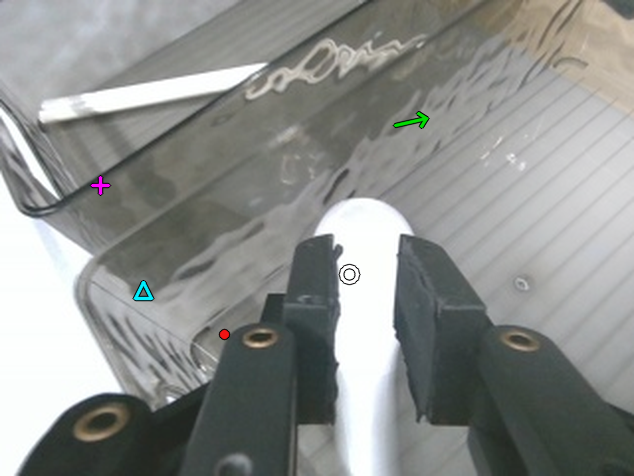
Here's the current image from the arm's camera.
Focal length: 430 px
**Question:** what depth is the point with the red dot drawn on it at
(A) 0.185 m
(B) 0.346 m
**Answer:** (A)

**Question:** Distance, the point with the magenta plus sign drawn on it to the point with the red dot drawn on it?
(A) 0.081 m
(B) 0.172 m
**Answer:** (A)

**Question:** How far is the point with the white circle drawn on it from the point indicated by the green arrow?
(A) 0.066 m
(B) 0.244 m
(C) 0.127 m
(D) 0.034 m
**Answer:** (C)

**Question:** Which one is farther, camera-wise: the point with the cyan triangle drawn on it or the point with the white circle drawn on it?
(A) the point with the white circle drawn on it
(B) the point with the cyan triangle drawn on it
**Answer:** (B)

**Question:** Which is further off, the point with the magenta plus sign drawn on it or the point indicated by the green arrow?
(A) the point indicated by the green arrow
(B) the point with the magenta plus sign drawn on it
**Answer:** (A)

